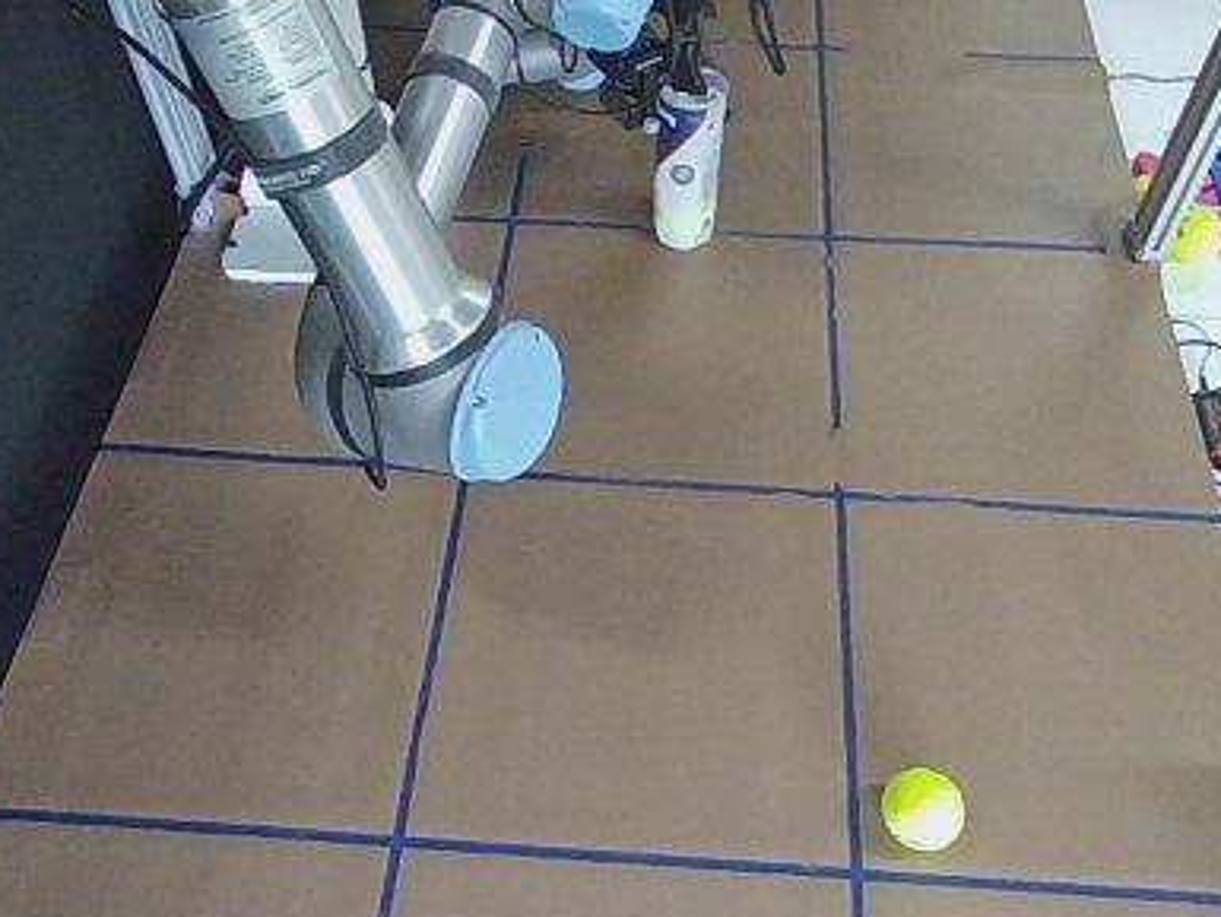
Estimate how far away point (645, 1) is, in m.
0.96
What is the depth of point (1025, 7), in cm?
176.5
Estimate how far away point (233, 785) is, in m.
1.05
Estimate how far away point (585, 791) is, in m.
1.05
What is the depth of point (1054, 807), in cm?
104.3
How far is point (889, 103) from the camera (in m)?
1.63
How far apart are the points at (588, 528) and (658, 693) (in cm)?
19.9
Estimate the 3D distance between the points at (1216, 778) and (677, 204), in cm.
83.8
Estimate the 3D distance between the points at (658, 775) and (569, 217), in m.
0.76
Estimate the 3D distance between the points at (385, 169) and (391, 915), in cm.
61.0
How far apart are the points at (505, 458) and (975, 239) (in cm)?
86.7
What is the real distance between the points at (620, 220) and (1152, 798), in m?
0.90
